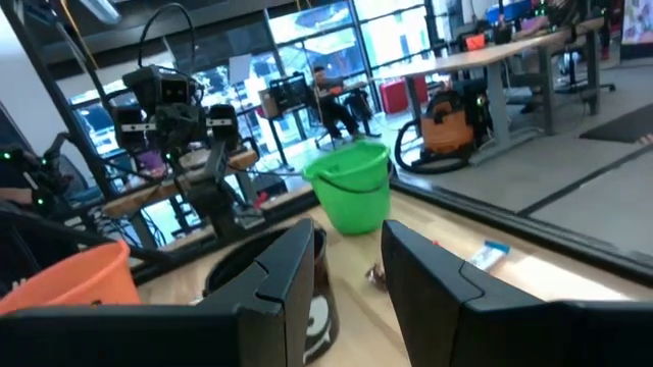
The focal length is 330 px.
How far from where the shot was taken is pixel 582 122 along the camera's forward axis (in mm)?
3159

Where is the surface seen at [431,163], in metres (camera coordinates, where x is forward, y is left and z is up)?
(3.454, -1.104, 0.186)

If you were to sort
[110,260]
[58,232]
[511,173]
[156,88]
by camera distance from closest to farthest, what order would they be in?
[156,88] → [110,260] → [58,232] → [511,173]

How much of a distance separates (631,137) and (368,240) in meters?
3.082

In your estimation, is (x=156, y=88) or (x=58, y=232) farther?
(x=58, y=232)

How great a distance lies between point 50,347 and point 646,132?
11.849 feet

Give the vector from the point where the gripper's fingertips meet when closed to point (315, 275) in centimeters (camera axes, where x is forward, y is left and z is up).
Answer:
(23.8, 2.0, -8.0)

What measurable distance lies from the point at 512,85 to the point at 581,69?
852 mm

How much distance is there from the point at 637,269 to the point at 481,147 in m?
3.302

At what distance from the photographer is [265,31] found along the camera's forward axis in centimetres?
469.4

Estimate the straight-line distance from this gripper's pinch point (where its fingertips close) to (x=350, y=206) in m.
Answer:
0.467

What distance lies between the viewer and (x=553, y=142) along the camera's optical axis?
9.740ft

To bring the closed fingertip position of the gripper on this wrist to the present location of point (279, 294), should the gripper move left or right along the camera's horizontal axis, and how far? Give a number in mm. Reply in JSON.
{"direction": "left", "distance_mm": 19}

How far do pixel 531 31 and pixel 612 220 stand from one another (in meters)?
2.368

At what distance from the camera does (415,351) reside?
0.261ft

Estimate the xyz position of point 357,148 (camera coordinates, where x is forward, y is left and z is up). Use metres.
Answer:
(0.688, -0.068, 0.069)

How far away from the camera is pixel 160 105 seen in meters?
0.513

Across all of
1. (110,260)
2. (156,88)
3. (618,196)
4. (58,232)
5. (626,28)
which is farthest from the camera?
(626,28)

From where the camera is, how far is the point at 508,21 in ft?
11.408

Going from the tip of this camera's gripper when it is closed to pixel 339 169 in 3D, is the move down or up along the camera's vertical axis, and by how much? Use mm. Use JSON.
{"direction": "up", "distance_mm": 43}

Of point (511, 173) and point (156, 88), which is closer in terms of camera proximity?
point (156, 88)

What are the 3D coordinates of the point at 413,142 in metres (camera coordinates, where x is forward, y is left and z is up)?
(4.198, -1.122, 0.497)

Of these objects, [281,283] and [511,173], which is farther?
[511,173]

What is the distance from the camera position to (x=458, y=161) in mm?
3179

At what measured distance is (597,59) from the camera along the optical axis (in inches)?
126.61

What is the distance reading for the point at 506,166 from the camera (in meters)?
2.819

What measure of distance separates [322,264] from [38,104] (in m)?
4.220
